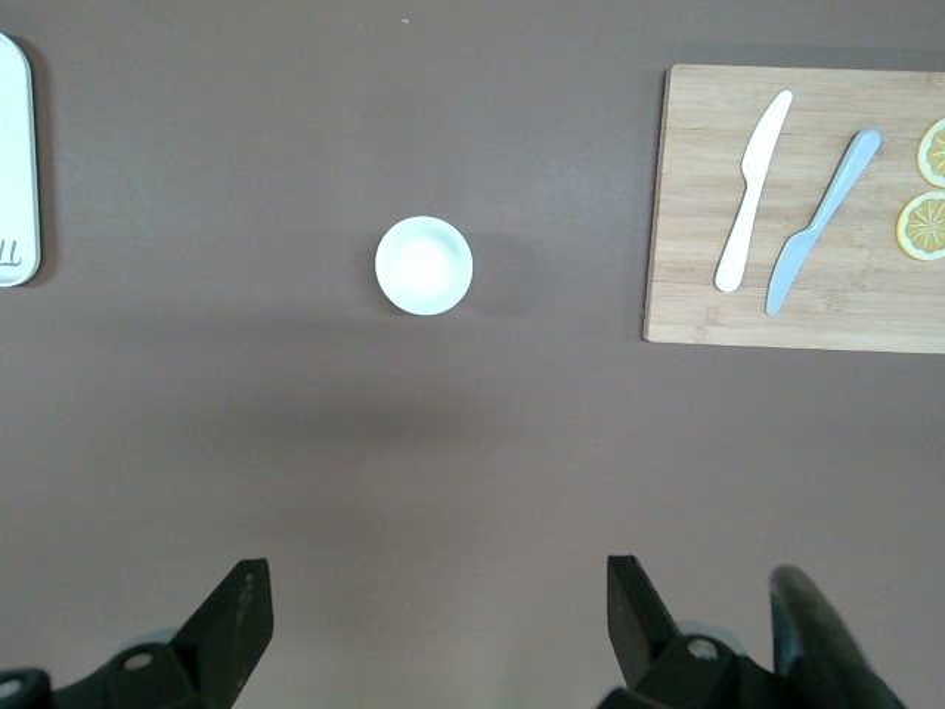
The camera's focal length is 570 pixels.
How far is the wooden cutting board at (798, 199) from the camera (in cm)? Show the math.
True size ≈ 23.5 cm
Edge pixels: (794, 346), (803, 70)
Apparent size = sqrt((803 - 794)^2 + (346 - 70)^2) = 276 px
Distance = focal length * true size / apparent size = 570 * 23.5 / 276 = 48.5 cm
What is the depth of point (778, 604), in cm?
12.7
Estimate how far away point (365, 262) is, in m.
0.53
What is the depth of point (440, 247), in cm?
47.2
